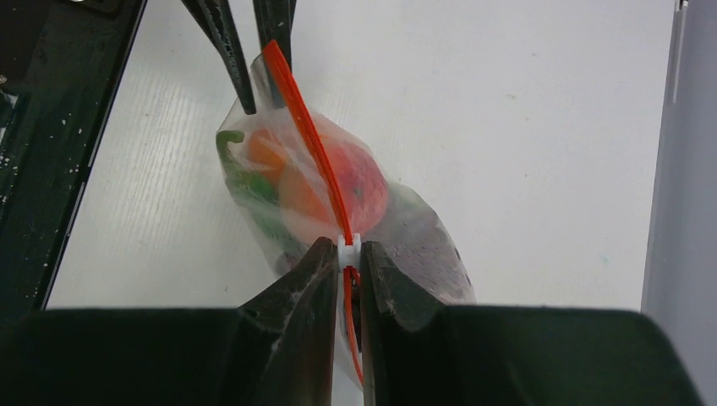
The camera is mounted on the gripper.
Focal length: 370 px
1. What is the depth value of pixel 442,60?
17.8 inches
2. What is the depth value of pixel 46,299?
12.7 inches
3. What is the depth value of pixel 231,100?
14.9 inches
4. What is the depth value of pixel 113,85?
13.7 inches
